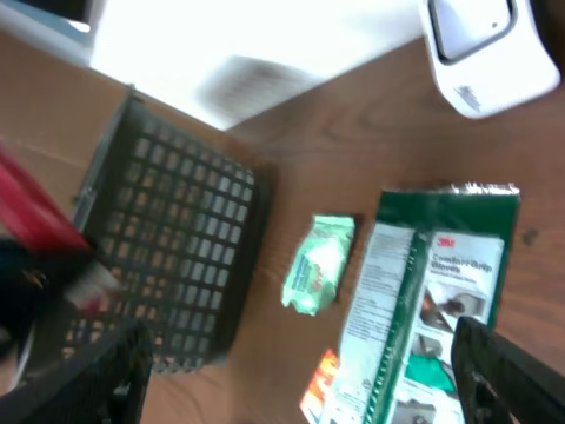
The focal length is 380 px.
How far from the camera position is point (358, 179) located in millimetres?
496

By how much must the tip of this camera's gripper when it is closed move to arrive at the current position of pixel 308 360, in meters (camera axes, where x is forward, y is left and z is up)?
(0.366, -0.029, -0.145)

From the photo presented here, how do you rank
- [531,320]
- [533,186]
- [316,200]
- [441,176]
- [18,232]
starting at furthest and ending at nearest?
[316,200] > [441,176] > [533,186] > [531,320] > [18,232]

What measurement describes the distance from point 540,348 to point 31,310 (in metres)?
0.336

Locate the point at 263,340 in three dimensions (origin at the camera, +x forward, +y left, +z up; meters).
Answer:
(0.557, 0.028, -0.187)

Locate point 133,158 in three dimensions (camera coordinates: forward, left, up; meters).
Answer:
(0.528, 0.203, 0.073)

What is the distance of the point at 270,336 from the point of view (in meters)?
0.546

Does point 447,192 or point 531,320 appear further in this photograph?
point 447,192

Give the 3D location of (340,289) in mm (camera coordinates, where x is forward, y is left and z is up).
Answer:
(455, -70, -92)

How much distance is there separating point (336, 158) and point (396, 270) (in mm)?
239

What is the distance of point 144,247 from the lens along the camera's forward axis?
0.538 meters

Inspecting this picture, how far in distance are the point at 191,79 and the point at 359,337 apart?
673 mm

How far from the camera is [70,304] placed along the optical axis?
0.243 m

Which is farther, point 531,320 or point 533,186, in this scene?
point 533,186

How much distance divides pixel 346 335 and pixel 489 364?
316mm

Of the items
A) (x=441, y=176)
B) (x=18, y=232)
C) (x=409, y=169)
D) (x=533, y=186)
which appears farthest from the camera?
(x=409, y=169)

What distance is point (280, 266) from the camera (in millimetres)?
583

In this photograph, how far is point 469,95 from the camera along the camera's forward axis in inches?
13.61

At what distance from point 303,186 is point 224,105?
39.7 centimetres

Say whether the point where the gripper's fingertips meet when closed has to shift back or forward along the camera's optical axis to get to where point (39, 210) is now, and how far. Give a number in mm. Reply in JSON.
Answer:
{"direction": "forward", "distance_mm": 130}

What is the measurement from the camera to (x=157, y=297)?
548mm

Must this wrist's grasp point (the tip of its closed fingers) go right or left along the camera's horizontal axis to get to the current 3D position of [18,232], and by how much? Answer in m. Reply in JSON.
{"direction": "left", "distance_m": 0.154}

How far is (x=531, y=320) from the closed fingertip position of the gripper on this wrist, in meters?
0.258

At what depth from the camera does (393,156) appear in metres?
0.456

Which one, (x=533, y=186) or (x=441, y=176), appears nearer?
(x=533, y=186)

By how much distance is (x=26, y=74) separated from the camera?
83.9 centimetres

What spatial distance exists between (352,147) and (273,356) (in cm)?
30.8
